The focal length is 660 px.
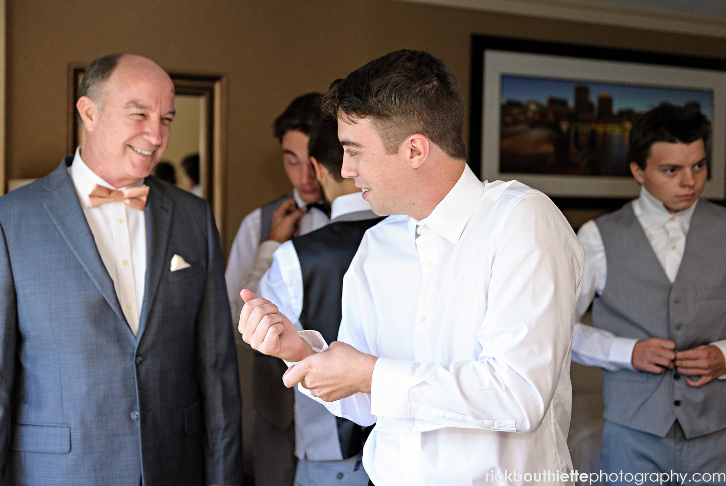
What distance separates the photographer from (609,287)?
2482 mm

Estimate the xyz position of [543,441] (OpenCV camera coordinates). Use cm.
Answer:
(37, 41, 135)

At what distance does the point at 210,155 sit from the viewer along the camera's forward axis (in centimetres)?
371

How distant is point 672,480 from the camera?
231 centimetres

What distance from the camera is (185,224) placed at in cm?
207

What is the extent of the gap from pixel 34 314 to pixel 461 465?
1.20 metres

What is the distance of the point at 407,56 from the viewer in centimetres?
136

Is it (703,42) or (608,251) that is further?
(703,42)

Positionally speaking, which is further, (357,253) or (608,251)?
(608,251)

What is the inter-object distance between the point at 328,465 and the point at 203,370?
0.52 m

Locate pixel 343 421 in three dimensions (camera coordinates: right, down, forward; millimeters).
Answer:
(-62, 569, 2101)

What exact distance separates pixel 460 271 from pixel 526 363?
0.26m

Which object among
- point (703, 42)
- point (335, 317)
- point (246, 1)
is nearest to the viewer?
point (335, 317)

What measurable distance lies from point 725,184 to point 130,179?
4.34 meters

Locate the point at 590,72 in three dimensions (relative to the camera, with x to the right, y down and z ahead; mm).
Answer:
(1522, -1142, 4400)

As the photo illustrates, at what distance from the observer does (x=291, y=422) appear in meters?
2.43

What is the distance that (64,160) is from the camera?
2008 millimetres

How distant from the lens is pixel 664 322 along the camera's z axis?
2370 millimetres

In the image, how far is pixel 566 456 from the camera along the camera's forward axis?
1415 mm

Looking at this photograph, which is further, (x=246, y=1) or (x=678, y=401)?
(x=246, y=1)

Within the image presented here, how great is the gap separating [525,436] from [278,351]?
1.74 ft

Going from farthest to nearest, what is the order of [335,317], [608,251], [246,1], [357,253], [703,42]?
[703,42]
[246,1]
[608,251]
[335,317]
[357,253]

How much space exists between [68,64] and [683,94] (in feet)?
13.0
